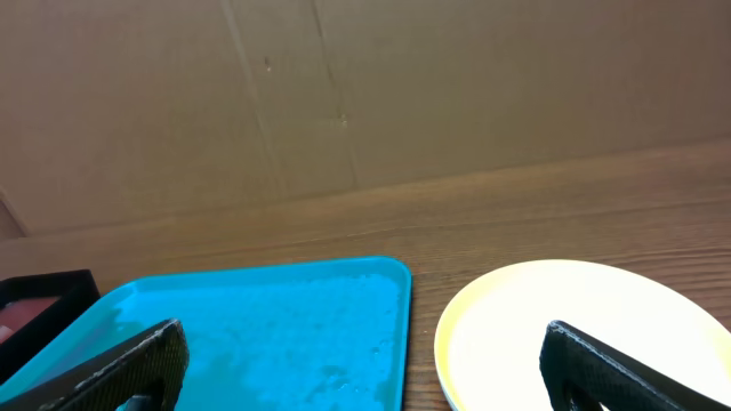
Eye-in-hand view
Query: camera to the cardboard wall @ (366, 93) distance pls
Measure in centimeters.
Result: Roughly 58.6 cm.
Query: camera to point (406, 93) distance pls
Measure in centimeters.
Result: Roughly 57.5 cm.
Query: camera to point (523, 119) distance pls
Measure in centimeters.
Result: Roughly 55.8 cm.
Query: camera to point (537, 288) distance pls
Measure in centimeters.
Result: Roughly 31.9 cm.
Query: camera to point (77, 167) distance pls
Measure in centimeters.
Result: Roughly 75.5 cm.
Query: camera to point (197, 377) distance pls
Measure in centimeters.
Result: Roughly 34.0 cm.
